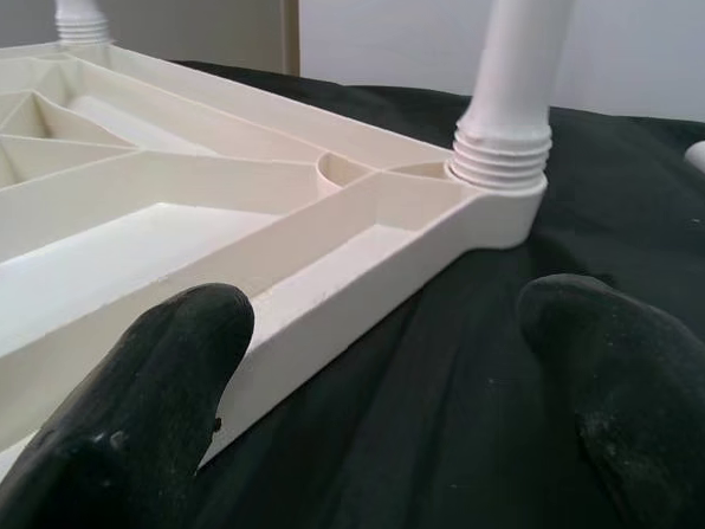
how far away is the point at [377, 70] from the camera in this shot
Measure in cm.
49.6 cm

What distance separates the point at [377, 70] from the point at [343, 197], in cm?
37.0 cm

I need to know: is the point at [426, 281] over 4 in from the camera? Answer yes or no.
yes

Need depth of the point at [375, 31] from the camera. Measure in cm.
48.2 cm

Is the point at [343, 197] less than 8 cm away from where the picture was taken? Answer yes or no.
no

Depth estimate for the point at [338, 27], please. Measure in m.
0.494 m

